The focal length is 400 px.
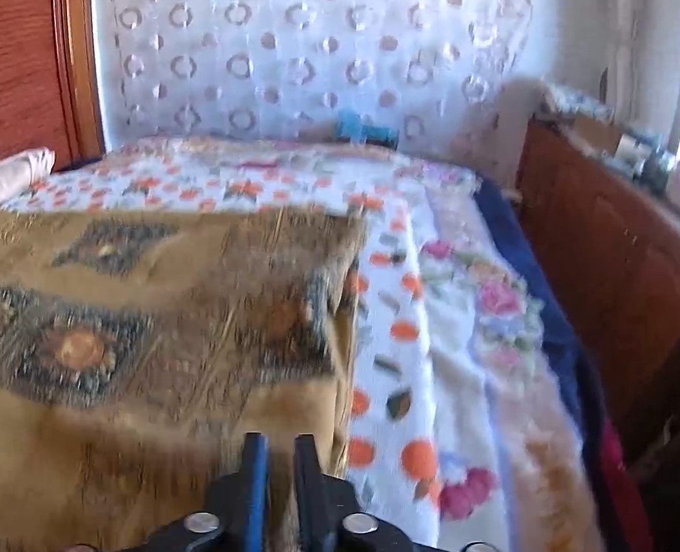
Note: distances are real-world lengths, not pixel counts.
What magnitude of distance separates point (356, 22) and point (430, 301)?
5.469ft

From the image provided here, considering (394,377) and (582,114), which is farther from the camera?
(582,114)

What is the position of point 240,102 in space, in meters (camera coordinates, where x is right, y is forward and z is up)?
(-0.494, 1.979, 0.954)

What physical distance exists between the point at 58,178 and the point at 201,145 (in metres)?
1.00

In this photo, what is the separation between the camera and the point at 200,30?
1.75m

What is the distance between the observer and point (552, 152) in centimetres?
166.6

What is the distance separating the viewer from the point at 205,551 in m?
0.06

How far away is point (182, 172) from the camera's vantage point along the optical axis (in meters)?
0.52

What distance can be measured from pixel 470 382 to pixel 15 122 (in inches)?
53.78

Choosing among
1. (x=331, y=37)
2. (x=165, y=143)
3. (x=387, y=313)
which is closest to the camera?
(x=387, y=313)

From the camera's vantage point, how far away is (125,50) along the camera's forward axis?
1.77m

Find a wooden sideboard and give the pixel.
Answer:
(624, 267)

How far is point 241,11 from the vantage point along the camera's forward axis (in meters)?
1.70

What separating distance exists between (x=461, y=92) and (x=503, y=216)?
1.01 metres

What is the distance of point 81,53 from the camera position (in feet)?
5.36

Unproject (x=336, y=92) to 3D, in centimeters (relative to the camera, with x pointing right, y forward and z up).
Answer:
(1.3, 195.4, 96.5)

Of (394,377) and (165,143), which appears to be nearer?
(394,377)

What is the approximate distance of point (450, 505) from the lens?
0.41m
